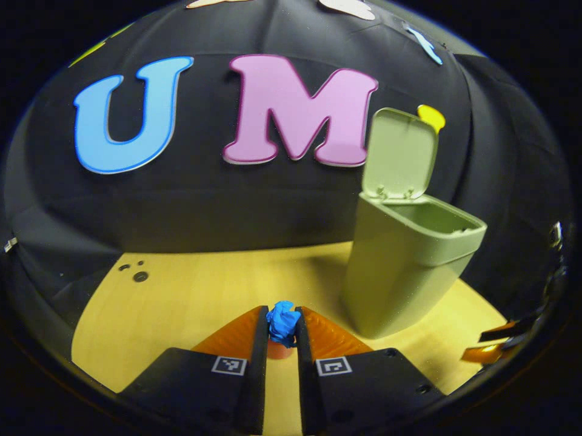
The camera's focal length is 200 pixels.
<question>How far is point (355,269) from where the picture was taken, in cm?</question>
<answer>36.4 cm</answer>
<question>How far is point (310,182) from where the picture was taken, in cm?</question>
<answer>48.5 cm</answer>
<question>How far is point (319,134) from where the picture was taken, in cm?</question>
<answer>41.3 cm</answer>
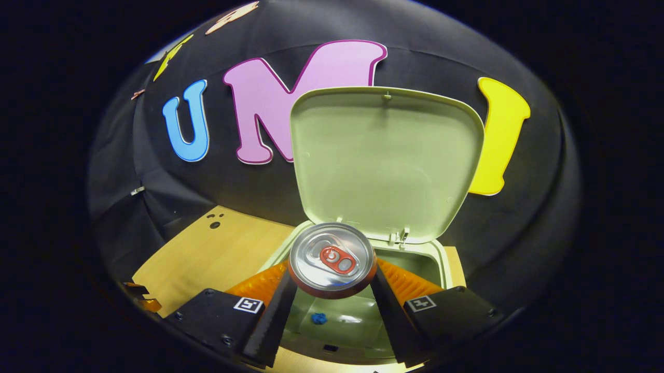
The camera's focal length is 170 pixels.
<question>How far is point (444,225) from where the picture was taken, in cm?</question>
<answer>17.2 cm</answer>
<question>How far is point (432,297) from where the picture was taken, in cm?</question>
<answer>5.9 cm</answer>
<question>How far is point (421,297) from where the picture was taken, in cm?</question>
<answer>6.2 cm</answer>
